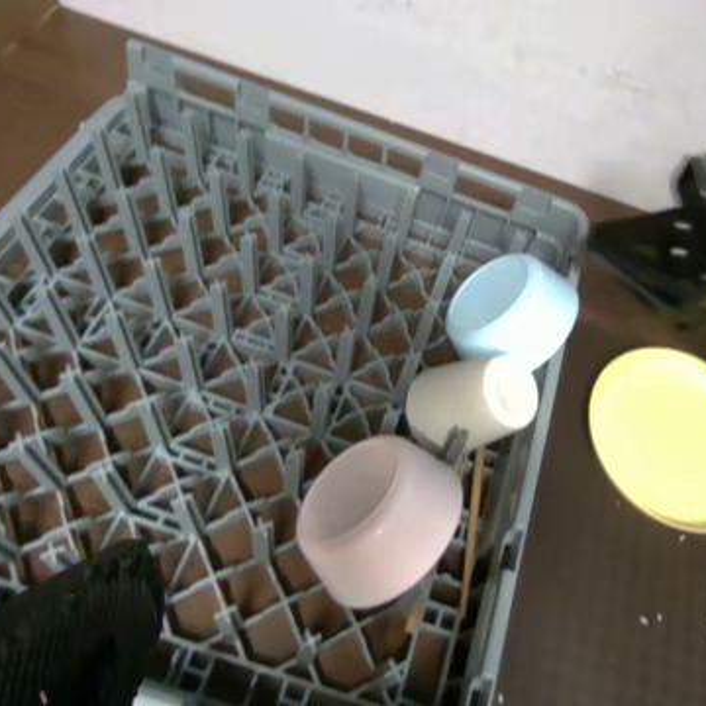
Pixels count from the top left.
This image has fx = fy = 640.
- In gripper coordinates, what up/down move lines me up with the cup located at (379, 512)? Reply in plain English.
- It's 19.0 cm down in the gripper's frame.
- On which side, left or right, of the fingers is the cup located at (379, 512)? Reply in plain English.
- Confirmed: left.
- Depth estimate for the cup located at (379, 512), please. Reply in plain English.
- About 39.5 cm from the camera.
